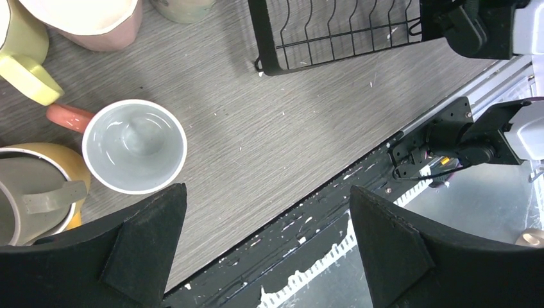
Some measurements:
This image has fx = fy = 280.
**Should someone behind the camera, looking the same way, grab the dish rack located at [369, 24] with their left or right hand if they want to reach across their body?
(A) right
(B) left**
B

**Turn this picture through a full turn: is the grey-white cup located at [38, 196] then on the right or left of it?
(A) left
(B) right**
A

